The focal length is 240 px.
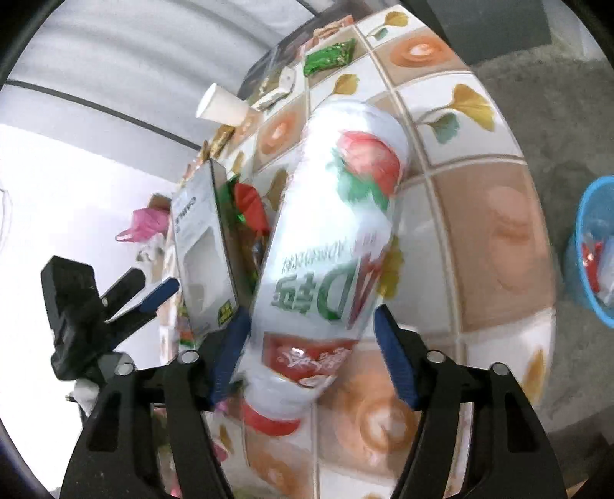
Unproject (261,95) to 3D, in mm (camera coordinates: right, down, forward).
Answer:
(-81, -245, 303)

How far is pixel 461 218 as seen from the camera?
10.8 cm

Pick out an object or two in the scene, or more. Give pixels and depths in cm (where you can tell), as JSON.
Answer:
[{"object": "blue bin", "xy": [595, 246]}, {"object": "white strawberry-drink bottle", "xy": [330, 246], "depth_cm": 10.3}]

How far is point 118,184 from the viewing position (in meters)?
0.94

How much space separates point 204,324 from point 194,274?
40 millimetres

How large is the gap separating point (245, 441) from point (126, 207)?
5.019 ft

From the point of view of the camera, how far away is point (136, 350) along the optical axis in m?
1.08

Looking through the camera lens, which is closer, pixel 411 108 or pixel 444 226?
pixel 444 226

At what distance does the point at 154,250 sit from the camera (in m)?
1.06

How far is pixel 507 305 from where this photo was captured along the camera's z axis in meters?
0.08

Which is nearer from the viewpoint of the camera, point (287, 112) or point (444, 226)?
point (444, 226)

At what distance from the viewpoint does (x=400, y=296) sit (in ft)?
0.40

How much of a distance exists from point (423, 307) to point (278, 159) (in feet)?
0.69

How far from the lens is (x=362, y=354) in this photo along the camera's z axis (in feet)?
0.42

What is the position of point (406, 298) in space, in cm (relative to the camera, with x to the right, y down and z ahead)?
(5.1, 2.5, 12.0)

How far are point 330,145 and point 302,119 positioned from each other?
0.16 meters

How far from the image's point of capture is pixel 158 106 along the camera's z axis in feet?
2.76
